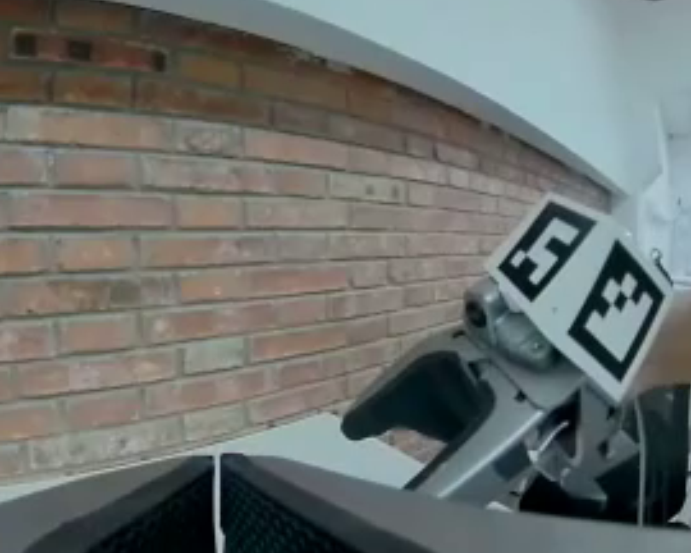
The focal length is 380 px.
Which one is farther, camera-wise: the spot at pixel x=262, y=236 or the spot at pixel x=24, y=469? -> the spot at pixel x=262, y=236
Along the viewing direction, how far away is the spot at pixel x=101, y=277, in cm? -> 46.2cm
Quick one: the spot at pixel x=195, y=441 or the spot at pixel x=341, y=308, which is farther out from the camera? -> the spot at pixel x=341, y=308
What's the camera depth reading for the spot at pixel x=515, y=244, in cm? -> 23.7cm
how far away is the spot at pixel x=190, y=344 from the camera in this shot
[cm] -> 57.0cm
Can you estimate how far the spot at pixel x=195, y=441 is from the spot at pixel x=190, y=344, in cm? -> 17.6cm
